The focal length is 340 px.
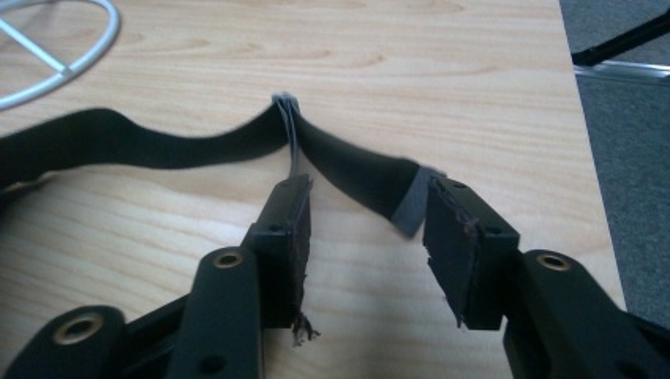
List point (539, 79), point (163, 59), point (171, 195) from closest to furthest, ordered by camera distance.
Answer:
point (171, 195) < point (539, 79) < point (163, 59)

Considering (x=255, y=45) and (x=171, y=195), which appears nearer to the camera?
(x=171, y=195)

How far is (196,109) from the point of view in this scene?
0.193 m

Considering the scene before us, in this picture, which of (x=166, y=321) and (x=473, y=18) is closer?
(x=166, y=321)

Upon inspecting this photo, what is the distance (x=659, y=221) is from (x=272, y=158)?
40.90 inches

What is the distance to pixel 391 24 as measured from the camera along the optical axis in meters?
0.228

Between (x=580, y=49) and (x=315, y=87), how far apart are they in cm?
131.7

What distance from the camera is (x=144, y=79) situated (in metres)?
0.211

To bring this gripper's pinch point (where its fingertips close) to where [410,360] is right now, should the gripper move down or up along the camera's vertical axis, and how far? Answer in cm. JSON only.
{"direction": "down", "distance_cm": 5.3}

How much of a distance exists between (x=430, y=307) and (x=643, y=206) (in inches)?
40.07

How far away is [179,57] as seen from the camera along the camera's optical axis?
0.222 m

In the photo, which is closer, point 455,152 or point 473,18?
point 455,152

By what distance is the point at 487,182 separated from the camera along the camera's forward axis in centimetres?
15.7

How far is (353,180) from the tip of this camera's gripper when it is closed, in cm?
3.7

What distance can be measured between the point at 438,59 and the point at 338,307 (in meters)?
0.157

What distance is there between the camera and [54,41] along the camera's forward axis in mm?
241

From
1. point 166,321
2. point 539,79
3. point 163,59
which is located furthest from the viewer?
point 163,59

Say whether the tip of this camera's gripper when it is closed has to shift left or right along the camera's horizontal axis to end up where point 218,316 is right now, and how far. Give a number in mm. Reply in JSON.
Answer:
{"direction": "left", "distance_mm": 28}

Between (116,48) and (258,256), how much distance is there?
23.2 cm

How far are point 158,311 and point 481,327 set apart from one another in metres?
0.069

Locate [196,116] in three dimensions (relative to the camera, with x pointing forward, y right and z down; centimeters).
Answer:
(19.0, -7.6, -4.1)

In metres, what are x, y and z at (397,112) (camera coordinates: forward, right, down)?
(0.184, 0.034, -0.041)

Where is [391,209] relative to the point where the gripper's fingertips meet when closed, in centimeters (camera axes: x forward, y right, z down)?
(3.1, 1.5, 0.2)

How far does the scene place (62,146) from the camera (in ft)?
0.523

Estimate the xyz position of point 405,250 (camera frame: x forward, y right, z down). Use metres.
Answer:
(0.141, 0.029, 0.025)

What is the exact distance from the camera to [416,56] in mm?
209

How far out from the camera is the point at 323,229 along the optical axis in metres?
0.148
